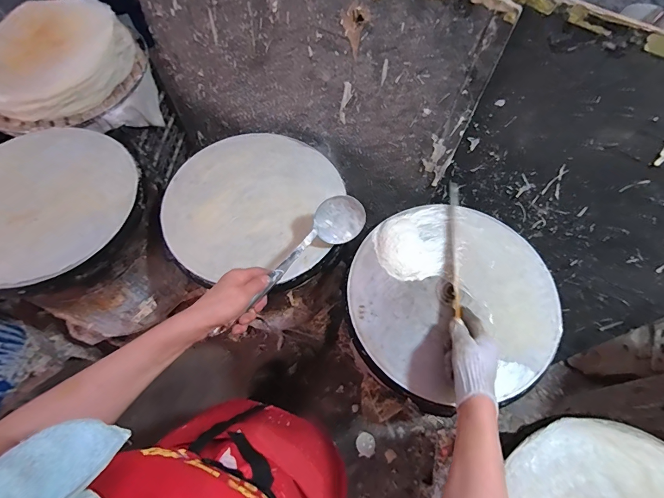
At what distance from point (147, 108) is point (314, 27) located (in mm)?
591

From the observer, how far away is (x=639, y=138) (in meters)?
0.608

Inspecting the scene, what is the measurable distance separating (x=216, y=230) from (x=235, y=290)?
0.266 meters

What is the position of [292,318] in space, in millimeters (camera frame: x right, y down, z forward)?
(-107, 188, 969)

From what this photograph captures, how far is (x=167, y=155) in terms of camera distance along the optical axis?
1.271m

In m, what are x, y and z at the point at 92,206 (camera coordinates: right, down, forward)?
(-0.486, -0.086, 0.723)

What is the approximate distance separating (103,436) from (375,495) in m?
1.386

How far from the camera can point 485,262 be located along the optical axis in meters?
0.698

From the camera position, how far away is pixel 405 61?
2.171ft

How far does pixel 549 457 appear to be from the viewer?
0.566 m

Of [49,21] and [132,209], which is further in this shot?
[49,21]

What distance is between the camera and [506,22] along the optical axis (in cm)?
53.4

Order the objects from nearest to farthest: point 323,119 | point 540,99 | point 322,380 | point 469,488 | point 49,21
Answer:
1. point 469,488
2. point 540,99
3. point 323,119
4. point 49,21
5. point 322,380

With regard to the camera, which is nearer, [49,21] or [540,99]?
[540,99]

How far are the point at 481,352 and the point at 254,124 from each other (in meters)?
0.841

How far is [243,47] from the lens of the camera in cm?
83.1

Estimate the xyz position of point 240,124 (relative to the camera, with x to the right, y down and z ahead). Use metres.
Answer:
(-0.273, -0.372, 1.064)

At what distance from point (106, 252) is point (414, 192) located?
0.714 m

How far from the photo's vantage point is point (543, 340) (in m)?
0.643

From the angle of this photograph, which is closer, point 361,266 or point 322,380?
point 361,266

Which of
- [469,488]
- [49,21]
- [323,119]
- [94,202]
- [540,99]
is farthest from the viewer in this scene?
[49,21]

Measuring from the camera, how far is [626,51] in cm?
53.6

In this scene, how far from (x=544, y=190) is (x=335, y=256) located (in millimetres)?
482
